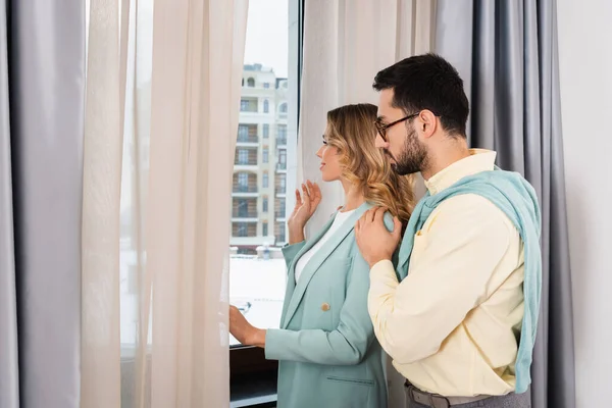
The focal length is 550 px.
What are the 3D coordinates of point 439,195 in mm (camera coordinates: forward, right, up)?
(1181, 284, 19)

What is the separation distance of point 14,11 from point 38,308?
0.58 meters

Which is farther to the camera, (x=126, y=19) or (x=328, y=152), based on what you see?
(x=328, y=152)

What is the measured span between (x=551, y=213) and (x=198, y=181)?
3.73ft

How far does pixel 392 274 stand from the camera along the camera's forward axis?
121cm

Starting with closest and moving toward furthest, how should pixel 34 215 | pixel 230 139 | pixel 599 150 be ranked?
1. pixel 34 215
2. pixel 230 139
3. pixel 599 150

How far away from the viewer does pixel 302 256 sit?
4.93 feet

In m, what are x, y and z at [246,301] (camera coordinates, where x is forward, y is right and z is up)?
(2.03, -0.22, -0.36)

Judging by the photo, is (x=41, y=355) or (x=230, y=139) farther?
(x=230, y=139)

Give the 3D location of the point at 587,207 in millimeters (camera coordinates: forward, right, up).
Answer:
(1692, 860, -11)

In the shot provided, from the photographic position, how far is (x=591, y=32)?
165 centimetres

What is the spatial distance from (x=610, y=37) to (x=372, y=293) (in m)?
1.07

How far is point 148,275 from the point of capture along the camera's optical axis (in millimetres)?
1249

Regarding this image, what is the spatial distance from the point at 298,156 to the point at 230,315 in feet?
1.61

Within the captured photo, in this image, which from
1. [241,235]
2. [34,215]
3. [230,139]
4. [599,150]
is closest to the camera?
[34,215]

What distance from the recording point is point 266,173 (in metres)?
1.94

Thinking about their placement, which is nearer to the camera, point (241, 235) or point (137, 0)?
point (137, 0)

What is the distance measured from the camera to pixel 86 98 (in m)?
1.18

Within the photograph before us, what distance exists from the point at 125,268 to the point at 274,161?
0.80 m

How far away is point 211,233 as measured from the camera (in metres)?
1.30

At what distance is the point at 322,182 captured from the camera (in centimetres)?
164

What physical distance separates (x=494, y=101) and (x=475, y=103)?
63 millimetres

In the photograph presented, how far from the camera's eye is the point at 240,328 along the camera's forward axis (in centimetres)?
138
